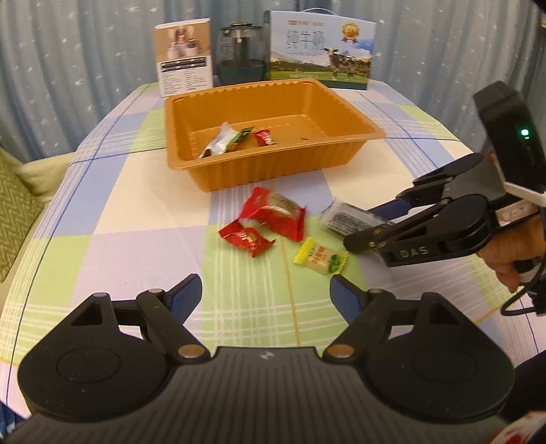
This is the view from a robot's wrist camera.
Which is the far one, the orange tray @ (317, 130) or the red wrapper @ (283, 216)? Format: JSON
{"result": "orange tray"}
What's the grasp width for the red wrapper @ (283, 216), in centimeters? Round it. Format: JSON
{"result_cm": 4}
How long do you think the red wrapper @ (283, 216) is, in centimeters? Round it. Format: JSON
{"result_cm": 6}
